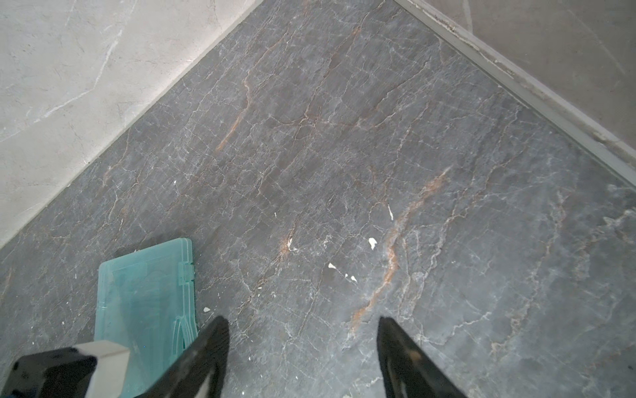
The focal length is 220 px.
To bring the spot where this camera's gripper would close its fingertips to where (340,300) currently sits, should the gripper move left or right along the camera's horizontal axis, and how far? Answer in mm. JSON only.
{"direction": "right", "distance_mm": 34}

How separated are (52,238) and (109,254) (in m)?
0.16

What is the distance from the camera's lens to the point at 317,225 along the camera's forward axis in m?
0.25

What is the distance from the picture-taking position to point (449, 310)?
7.74 inches

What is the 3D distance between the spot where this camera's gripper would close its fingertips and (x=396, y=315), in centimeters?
15.0

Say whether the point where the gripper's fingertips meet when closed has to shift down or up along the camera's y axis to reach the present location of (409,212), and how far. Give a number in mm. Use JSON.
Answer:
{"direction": "up", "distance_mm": 38}

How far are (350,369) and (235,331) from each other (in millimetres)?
130

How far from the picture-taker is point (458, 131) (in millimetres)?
228

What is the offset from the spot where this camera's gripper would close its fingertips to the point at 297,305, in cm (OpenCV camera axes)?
(-1.0, 5.5, 14.3)

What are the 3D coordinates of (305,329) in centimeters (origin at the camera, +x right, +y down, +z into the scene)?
(-0.1, 12.6, 23.0)

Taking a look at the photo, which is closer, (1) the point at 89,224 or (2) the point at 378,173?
(2) the point at 378,173

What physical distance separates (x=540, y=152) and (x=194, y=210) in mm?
388

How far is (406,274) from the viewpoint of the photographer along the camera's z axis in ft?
0.70

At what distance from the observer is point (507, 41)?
0.23 metres

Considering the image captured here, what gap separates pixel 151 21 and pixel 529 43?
1.551ft

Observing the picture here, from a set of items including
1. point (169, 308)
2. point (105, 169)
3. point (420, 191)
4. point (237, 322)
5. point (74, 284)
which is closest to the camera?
point (420, 191)

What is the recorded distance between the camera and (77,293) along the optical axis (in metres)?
0.34

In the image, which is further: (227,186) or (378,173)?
(227,186)

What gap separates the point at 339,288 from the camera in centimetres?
22.9

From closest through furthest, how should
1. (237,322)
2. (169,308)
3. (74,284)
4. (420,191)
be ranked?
(420,191) → (237,322) → (169,308) → (74,284)

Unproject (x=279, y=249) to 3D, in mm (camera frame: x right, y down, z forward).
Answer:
(-31, 55, 259)

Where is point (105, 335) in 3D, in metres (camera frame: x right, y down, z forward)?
(-0.276, 0.175, 0.306)

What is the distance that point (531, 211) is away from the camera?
19.5 centimetres

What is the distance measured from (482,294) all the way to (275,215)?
0.699 ft

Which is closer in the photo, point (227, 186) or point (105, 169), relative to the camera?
point (227, 186)

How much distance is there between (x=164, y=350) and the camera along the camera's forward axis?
27.3 cm

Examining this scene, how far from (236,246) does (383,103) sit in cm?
23.9
